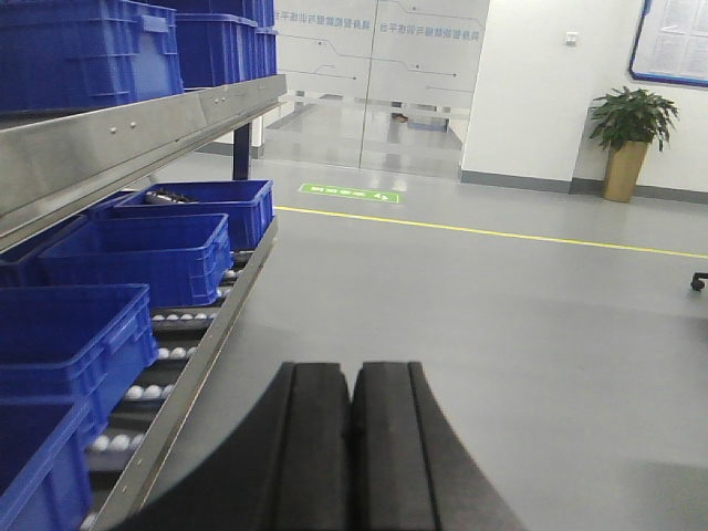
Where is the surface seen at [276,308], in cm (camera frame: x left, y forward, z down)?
(27.8, 222.3, 27.5)

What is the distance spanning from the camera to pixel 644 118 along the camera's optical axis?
4.439m

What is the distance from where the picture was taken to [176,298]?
143.3 cm

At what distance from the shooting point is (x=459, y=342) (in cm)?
210.0

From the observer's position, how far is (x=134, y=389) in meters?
1.088

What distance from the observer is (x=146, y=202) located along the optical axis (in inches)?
79.09

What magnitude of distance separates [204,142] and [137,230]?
0.730 metres

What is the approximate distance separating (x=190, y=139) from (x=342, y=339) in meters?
1.196

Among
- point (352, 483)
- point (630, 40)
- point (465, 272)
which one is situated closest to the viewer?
point (352, 483)

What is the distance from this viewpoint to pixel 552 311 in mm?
2451

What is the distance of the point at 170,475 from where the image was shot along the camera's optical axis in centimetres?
133.6

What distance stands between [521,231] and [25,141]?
3372mm

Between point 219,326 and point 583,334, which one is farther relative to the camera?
point 583,334

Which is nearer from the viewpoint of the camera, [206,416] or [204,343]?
[204,343]

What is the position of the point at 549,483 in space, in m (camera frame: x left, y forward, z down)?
(-0.533, 1.433, 0.634)

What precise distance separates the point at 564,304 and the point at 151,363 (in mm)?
1981

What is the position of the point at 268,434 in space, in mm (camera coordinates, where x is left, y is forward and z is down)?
(13, 96, 34)

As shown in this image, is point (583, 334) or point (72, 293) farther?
point (583, 334)

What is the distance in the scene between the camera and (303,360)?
6.152ft

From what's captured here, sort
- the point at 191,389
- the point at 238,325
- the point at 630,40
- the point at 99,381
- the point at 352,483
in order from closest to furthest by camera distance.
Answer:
the point at 352,483
the point at 99,381
the point at 191,389
the point at 238,325
the point at 630,40

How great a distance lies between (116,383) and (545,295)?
210.9 cm

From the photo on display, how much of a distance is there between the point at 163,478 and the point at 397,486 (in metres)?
1.424

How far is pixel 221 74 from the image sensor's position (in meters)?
1.259
